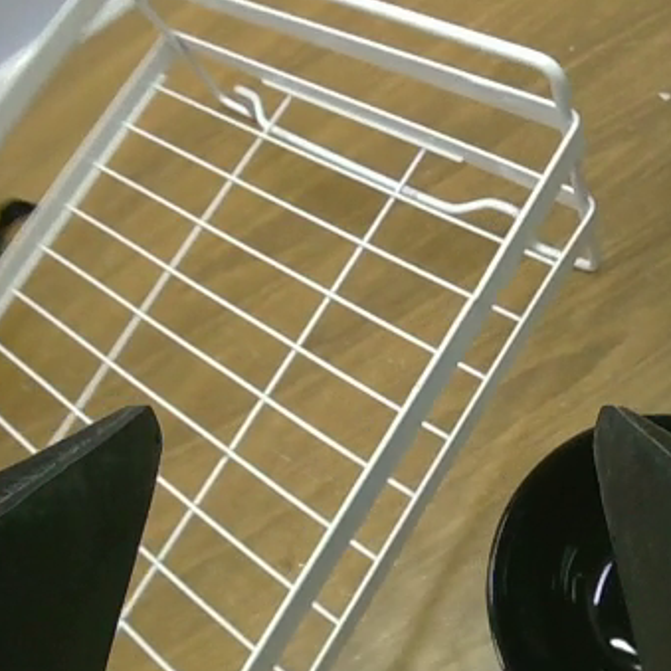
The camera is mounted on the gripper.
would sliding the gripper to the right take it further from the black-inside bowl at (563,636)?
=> no
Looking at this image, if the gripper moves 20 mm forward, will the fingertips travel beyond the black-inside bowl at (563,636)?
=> yes
